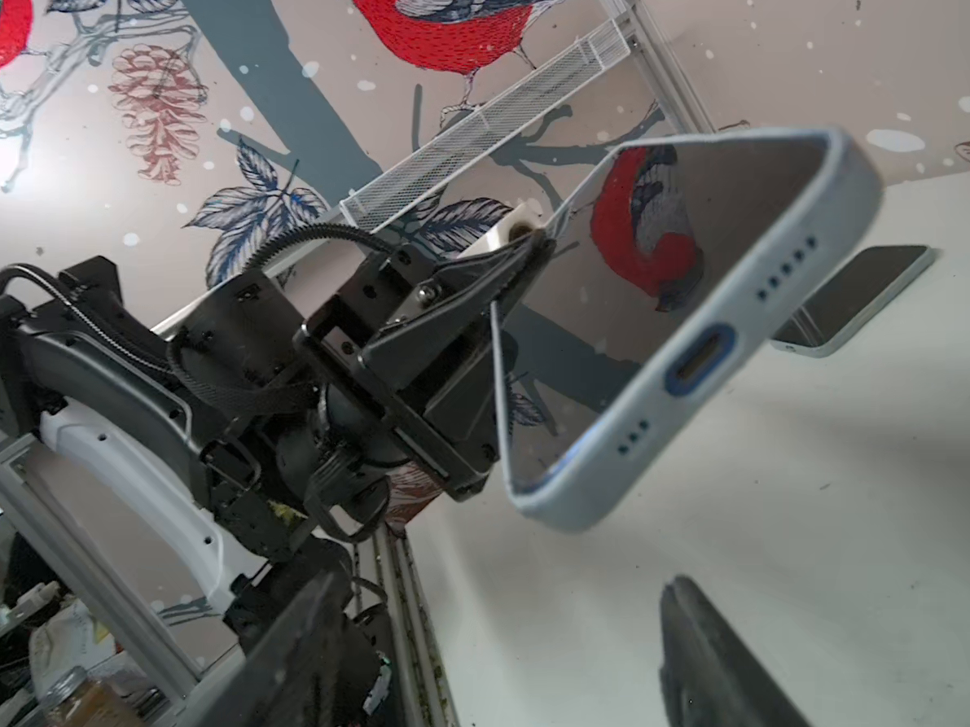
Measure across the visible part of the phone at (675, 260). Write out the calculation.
True size ≈ 7.2 cm
Endpoints: (500, 449), (797, 130)
Apparent size = sqrt((797 - 500)^2 + (449 - 130)^2) = 436 px
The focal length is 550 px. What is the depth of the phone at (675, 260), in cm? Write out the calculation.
Distance from the camera = focal length * true size / apparent size = 550 * 7.2 / 436 = 9.1 cm
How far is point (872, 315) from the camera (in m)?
0.48
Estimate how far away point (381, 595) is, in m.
0.59
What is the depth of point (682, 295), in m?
0.08
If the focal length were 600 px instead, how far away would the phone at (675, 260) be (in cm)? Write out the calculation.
Distance from the camera = focal length * true size / apparent size = 600 * 7.2 / 436 = 9.9 cm
